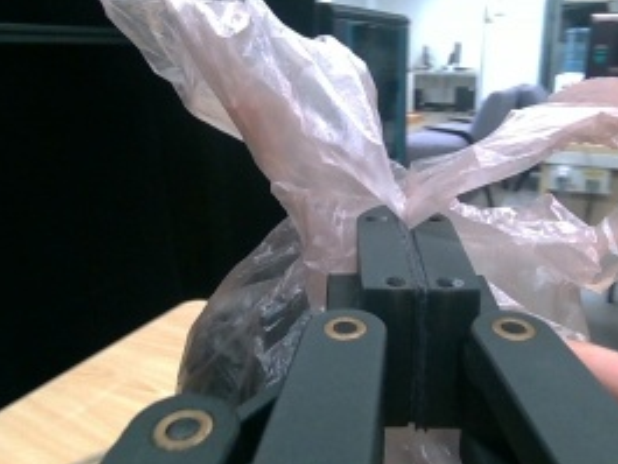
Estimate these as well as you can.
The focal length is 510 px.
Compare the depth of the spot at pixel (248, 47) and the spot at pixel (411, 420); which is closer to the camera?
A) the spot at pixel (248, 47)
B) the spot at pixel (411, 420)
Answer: B)
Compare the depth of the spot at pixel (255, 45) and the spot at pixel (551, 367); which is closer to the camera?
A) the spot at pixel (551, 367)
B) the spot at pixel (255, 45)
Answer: A)
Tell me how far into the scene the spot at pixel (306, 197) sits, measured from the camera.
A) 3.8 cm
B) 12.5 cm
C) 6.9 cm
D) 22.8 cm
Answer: B)
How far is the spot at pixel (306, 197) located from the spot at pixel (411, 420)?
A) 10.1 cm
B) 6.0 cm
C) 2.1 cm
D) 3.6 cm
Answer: B)
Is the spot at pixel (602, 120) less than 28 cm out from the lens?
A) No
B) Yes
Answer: B)
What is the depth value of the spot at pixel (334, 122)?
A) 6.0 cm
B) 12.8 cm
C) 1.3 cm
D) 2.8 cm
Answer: B)
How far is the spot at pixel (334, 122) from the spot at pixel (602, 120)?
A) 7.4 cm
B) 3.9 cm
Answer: A)
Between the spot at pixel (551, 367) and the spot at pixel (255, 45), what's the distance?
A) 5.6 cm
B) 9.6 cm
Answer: B)
